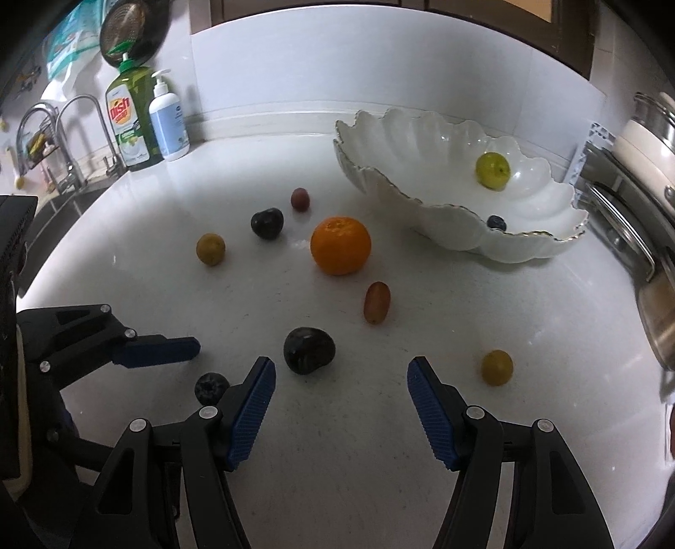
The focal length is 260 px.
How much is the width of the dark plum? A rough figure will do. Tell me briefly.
roughly 3 centimetres

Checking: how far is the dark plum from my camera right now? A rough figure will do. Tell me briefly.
14 centimetres or so.

